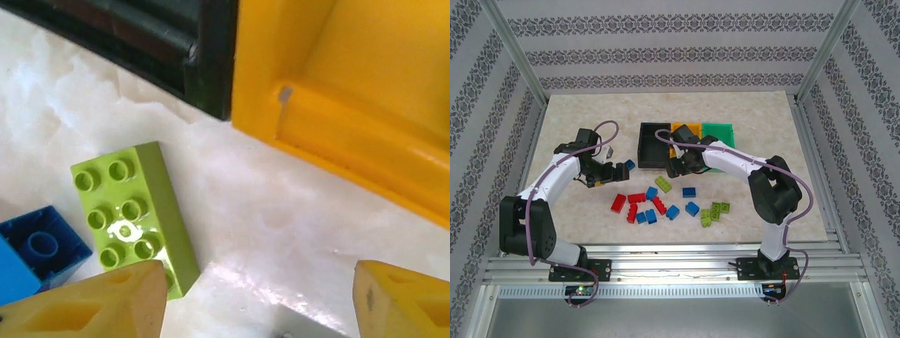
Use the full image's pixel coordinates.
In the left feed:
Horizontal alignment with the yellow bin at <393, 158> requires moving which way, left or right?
right
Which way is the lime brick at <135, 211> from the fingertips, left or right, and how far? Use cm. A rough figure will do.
left by 5
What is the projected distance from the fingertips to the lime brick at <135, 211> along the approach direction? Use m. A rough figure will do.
0.05
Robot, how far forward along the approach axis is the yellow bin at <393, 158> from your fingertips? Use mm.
16
